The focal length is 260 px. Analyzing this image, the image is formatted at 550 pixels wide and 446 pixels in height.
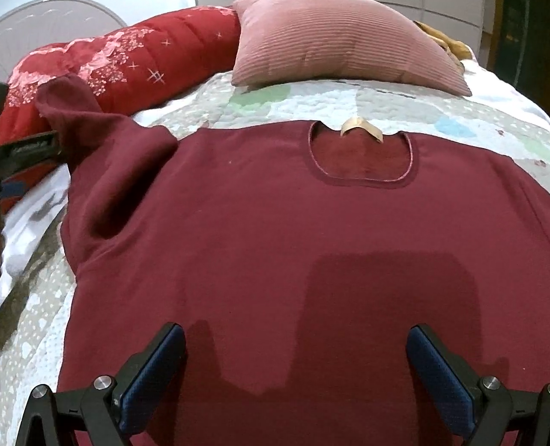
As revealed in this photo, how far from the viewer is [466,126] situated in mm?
258

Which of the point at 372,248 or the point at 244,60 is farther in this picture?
the point at 244,60

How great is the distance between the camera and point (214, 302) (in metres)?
0.129

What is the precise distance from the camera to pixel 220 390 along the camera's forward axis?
0.319 ft

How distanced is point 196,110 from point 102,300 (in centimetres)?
28.2

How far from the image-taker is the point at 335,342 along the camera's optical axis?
0.108m

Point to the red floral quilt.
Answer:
(119,59)

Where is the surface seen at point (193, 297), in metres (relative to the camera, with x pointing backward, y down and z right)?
(-0.132, 0.039, -0.044)

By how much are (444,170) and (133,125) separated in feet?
1.099

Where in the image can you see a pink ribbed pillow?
(346, 46)

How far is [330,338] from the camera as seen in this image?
0.110 m

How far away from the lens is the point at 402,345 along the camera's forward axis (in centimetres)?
10.2

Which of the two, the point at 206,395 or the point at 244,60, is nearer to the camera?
the point at 206,395

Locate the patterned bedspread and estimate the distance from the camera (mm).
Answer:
[483, 123], 275 mm

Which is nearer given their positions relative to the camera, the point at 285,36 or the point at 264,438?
the point at 264,438

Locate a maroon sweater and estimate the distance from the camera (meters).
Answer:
[247,247], 0.152 meters

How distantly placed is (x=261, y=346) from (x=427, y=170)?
7.14 inches

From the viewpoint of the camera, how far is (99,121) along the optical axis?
0.267 m

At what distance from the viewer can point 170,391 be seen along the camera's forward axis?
0.320 ft

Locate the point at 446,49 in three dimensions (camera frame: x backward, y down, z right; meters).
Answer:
(-0.481, -0.484, 0.441)

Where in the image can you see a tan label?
(361, 124)

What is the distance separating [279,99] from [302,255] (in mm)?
245
